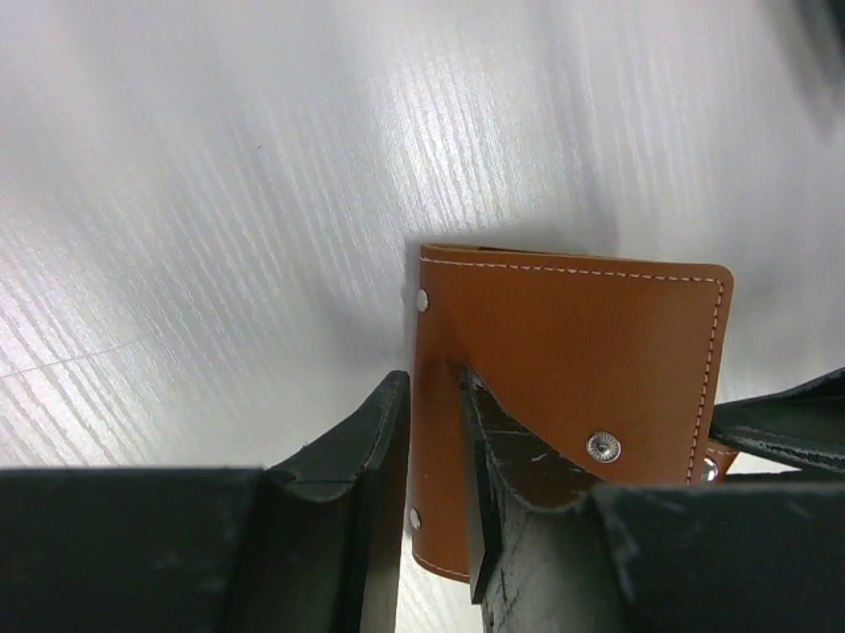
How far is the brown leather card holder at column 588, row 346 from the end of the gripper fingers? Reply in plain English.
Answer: About 0.045 m.
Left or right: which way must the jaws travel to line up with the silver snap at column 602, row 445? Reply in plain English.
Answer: Easy: right.
